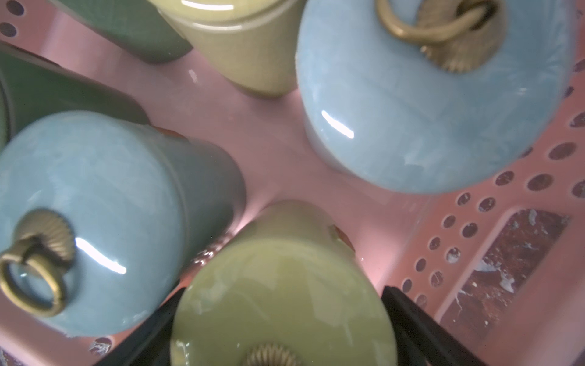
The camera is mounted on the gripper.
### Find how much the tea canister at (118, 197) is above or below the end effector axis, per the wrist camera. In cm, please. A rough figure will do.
5 centimetres up

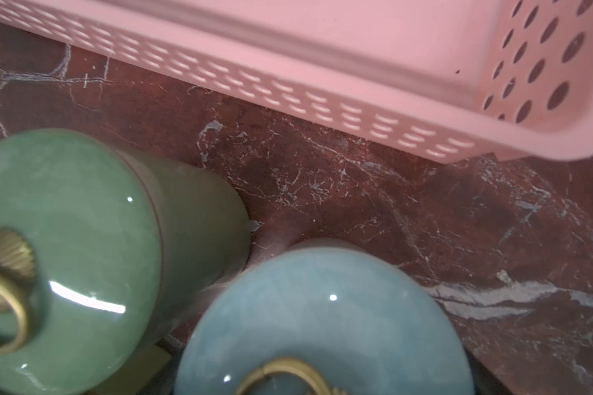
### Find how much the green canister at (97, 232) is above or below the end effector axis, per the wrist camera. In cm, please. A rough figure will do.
5 centimetres up

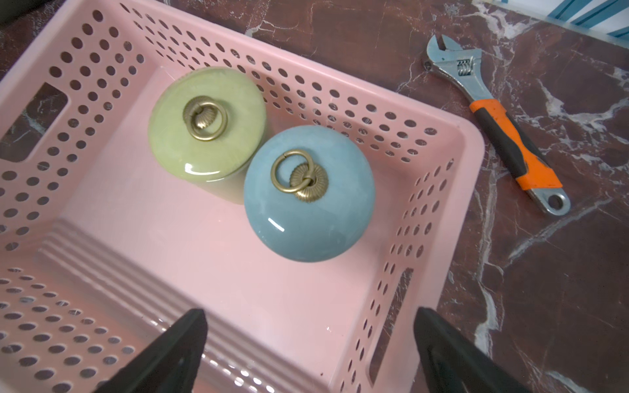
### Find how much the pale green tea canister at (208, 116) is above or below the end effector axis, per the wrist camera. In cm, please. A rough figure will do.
7 centimetres up

